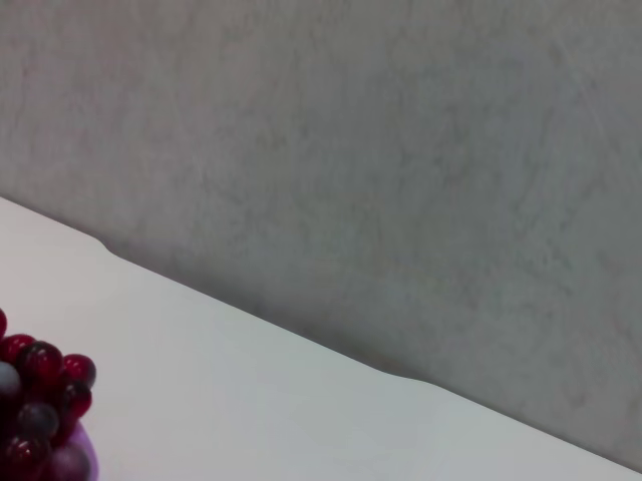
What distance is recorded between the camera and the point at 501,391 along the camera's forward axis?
56.9cm

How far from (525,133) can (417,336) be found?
0.213 metres

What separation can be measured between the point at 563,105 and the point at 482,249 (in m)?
0.139

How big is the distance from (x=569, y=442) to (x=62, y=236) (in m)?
0.557

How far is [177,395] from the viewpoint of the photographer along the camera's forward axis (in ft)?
1.415

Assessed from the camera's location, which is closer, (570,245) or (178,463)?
(178,463)

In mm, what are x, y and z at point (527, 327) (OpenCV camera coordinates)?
(179, 77, 547)

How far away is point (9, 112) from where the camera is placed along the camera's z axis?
753 millimetres

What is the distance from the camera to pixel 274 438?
416 millimetres

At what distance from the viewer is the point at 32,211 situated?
728 millimetres

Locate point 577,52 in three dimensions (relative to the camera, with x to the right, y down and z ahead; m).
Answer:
(0.206, -0.156, 0.506)

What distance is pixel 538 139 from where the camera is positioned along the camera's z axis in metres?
0.524

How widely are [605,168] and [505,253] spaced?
10.7 cm

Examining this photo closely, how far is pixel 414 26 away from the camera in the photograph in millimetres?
554

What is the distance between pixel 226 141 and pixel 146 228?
146mm

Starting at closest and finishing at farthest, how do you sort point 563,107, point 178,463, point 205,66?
point 178,463 < point 563,107 < point 205,66

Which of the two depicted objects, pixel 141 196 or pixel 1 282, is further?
pixel 141 196

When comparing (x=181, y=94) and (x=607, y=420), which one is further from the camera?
(x=181, y=94)

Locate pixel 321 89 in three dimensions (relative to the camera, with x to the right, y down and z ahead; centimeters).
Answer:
(-0.6, -14.9, 59.5)

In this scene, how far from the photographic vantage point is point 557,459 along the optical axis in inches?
20.33

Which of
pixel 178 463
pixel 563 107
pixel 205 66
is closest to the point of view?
pixel 178 463

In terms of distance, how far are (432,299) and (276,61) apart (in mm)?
282

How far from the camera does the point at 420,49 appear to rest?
55.4cm
